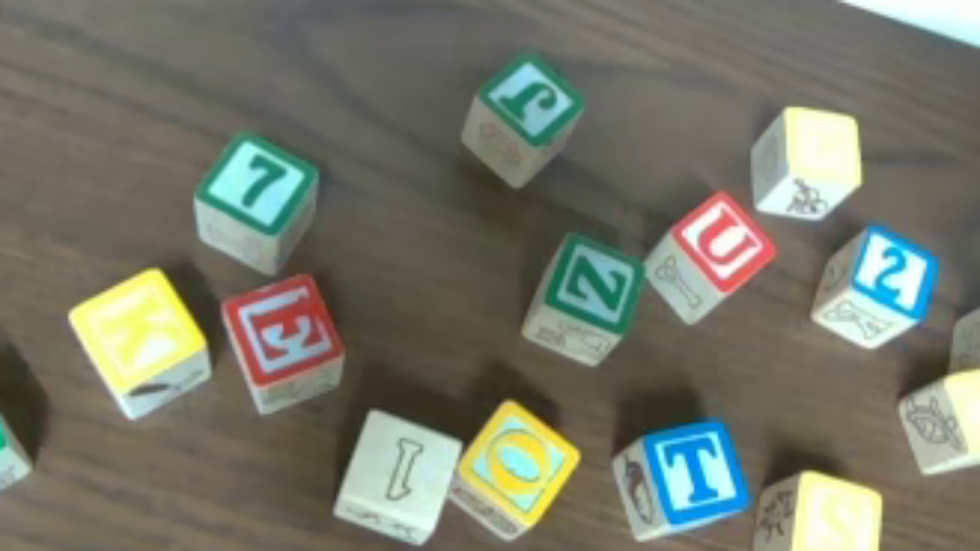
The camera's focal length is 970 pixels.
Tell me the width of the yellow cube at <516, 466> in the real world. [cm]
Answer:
3.0 cm.
